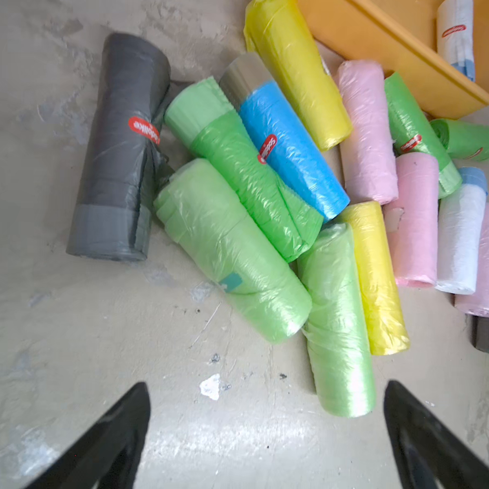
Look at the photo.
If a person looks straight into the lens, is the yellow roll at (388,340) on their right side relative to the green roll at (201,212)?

no

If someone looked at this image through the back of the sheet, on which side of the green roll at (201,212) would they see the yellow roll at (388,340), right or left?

left

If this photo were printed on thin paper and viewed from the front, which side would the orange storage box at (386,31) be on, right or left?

right

